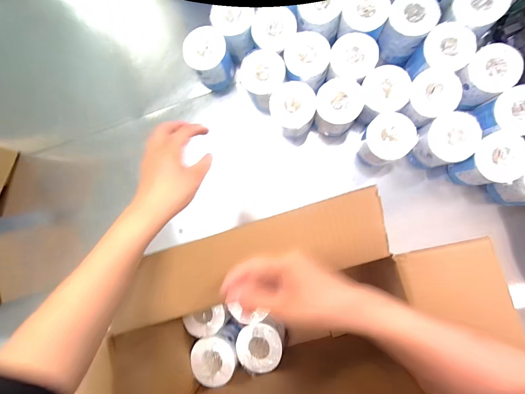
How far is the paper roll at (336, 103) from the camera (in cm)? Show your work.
Edge pixels: (339, 77), (339, 136)
Actual span ≈ 13.3 cm
Span in pixels = 136 − 77 = 59 px
Focal length ≈ 270 px
Depth = focal length × actual span / span in pixels = 270 × 13.3 / 59 = 60.9 cm
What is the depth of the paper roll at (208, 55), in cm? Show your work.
Edge pixels: (190, 32), (231, 84)
Actual span ≈ 16.2 cm
Span in pixels = √((231 − 190)² + (84 − 32)²) = 66 px
Depth = focal length × actual span / span in pixels = 270 × 16.2 / 66 = 66.3 cm
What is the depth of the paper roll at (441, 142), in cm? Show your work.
Edge pixels: (408, 155), (482, 130)
Actual span ≈ 17.0 cm
Span in pixels = √((482 − 408)² + (155 − 130)²) = 78 px
Depth = focal length × actual span / span in pixels = 270 × 17.0 / 78 = 58.8 cm
